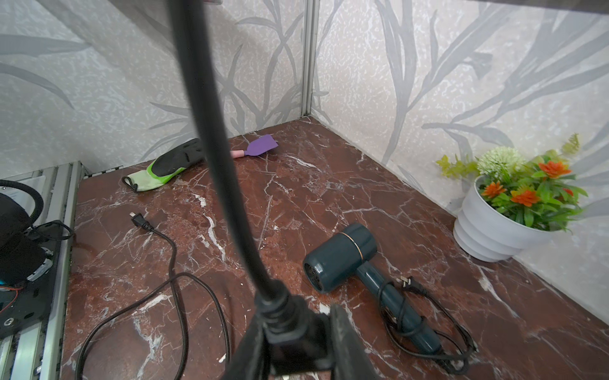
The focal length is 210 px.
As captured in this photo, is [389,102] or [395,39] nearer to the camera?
[395,39]

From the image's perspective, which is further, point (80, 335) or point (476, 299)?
point (476, 299)

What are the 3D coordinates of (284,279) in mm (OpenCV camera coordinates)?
(-23, 143, 371)

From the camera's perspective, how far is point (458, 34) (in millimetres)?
408

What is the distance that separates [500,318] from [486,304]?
2.2 centimetres

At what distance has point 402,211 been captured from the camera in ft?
1.62

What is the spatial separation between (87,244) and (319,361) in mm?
527

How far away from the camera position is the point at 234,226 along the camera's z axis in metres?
0.06

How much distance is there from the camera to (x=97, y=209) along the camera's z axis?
0.46 meters

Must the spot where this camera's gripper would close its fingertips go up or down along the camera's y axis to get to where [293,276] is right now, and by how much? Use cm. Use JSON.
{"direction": "down", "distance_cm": 8.9}

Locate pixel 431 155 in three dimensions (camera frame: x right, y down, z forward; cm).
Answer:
(32.9, -8.2, 52.2)

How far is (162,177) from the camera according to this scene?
0.52 meters

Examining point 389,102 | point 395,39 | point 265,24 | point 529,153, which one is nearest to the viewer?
point 529,153

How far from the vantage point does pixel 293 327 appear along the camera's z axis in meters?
0.07

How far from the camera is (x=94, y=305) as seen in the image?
33.0 cm

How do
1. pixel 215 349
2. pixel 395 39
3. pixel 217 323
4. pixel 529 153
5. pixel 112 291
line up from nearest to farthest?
pixel 215 349 → pixel 217 323 → pixel 112 291 → pixel 529 153 → pixel 395 39

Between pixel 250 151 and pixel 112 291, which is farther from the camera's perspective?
pixel 250 151

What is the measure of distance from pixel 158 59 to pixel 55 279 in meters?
0.49

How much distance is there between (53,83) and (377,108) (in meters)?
0.78

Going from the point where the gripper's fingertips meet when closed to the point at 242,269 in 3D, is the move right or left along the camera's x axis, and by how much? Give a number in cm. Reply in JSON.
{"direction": "left", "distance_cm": 9.9}

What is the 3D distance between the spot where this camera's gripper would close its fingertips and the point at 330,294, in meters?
0.29

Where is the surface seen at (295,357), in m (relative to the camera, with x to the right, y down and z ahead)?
(-0.001, 0.050, 0.069)

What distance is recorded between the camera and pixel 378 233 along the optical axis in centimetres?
44.7

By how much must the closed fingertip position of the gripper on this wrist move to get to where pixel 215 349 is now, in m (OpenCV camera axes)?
(-0.114, 0.155, 0.202)

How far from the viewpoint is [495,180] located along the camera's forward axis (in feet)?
1.25

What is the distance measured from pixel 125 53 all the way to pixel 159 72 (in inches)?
2.83

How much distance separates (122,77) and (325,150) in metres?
0.55
